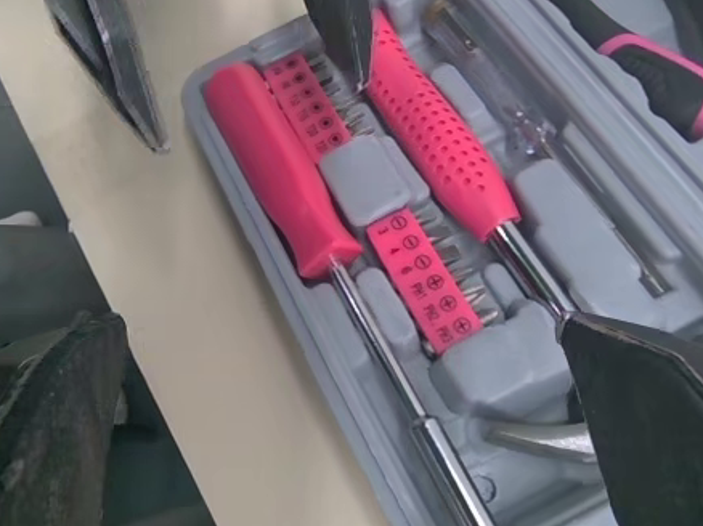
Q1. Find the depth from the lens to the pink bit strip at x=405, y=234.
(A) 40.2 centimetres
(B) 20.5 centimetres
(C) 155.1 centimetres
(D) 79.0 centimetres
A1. (B) 20.5 centimetres

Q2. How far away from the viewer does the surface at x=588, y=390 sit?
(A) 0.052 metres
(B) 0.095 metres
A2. (B) 0.095 metres

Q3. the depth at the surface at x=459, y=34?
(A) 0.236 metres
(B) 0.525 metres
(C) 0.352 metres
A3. (A) 0.236 metres

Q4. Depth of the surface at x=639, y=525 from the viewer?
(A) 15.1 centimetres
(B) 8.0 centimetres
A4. (B) 8.0 centimetres

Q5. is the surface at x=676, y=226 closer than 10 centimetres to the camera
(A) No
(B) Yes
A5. (A) No

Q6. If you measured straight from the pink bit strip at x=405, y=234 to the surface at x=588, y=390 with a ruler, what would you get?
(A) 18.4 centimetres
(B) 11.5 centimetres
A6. (B) 11.5 centimetres

